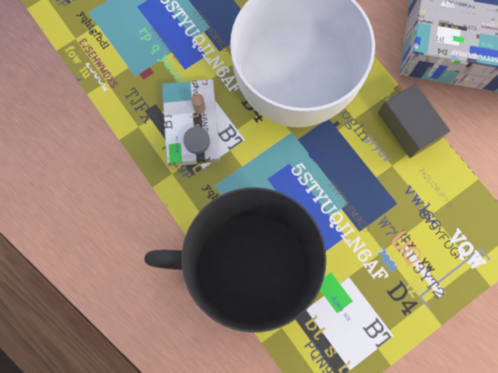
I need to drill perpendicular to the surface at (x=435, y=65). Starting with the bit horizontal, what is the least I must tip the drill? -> 0 degrees.
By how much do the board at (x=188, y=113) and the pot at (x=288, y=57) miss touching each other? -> 2 centimeters.
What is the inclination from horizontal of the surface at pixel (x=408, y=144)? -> 90 degrees.
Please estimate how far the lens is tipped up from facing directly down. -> 13 degrees.
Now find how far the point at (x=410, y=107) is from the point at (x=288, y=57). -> 12 centimeters.
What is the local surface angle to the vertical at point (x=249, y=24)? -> 5 degrees.
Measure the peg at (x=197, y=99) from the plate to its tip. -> 2 centimeters.
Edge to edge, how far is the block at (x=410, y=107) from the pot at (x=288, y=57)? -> 2 centimeters.
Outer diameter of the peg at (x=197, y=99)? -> 1 centimeter.
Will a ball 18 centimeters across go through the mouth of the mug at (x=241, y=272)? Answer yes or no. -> No.
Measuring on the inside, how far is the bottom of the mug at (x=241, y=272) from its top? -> 9 centimeters.
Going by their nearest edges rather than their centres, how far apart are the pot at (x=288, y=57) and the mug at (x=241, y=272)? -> 7 centimeters.
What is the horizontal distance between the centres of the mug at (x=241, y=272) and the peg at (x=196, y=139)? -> 12 centimeters.
